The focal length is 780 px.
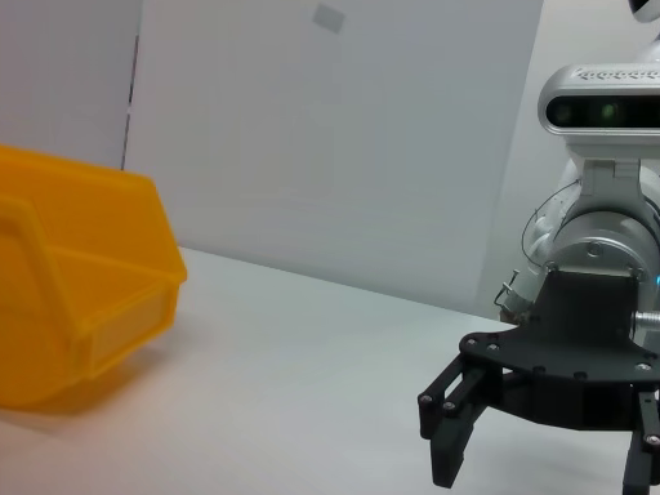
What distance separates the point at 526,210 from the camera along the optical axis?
255.9 cm

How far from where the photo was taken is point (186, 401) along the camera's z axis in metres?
0.48

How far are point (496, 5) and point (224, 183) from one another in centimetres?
33.6

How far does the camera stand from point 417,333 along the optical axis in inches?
27.58

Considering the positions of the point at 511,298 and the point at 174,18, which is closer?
the point at 174,18

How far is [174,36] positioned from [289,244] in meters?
0.25

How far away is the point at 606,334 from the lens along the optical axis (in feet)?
1.17

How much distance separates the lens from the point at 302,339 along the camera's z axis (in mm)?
630

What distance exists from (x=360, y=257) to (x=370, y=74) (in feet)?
0.63

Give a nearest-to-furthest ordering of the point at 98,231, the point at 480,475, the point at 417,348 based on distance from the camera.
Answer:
1. the point at 480,475
2. the point at 98,231
3. the point at 417,348

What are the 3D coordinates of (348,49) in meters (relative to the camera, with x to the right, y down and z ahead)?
(0.019, -0.203, 0.806)

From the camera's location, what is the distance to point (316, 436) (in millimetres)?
465

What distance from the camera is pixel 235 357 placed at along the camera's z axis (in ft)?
1.86

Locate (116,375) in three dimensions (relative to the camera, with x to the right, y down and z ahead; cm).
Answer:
(-13.5, 8.1, 50.3)

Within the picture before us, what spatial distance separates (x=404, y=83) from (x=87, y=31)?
0.32 metres

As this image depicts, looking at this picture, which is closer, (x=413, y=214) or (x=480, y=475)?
(x=480, y=475)

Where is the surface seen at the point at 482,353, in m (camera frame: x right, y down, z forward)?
(0.069, 0.048, 0.355)

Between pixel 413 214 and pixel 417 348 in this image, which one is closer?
pixel 417 348

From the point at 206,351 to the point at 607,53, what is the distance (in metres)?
2.19

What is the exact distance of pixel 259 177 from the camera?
850 mm

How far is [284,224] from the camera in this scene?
0.85 meters

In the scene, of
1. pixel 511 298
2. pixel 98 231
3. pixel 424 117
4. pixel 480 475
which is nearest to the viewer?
pixel 480 475

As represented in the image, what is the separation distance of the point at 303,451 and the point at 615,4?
230.7cm
